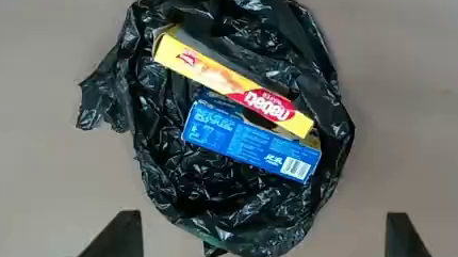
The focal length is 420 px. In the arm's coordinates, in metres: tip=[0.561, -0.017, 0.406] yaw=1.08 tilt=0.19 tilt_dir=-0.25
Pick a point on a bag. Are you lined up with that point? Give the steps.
Bag: pixel (249, 212)
Where the gripper would land: (272, 38)
Error right in the picture ≈ -0.037 m
Error up in the picture ≈ -0.248 m
Picture right, in the arm's axes = (cos(yaw), sin(yaw)) = (cos(1.08), sin(1.08)) = (0.471, 0.882)
Picture up, in the arm's axes = (-sin(yaw), cos(yaw)) = (-0.882, 0.471)
Move = error right × picture right + error up × picture up = -0.037 × (0.471, 0.882) + (-0.248) × (-0.882, 0.471) = (0.201, -0.149) m
New position = tip + move = (0.561, -0.017) + (0.201, -0.149) = (0.762, -0.166) m
Distance to move = √(0.201² + (-0.149)²) = 0.250 m
Lined up (within 0.02 m)? 0.250 ≥ 0.02, so no
